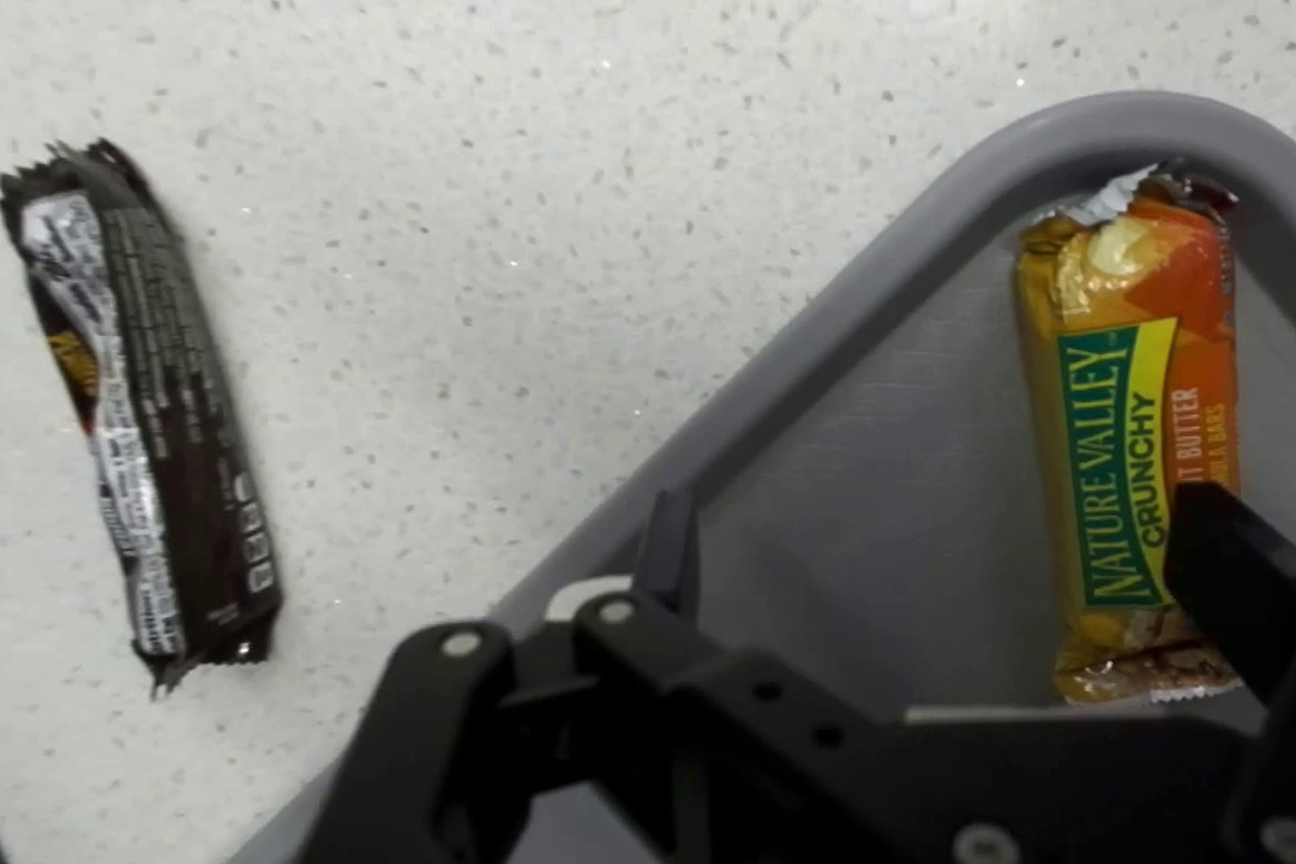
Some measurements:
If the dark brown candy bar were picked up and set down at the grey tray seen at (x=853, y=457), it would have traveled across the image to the right.
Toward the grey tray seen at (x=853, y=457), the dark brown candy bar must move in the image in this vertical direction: down.
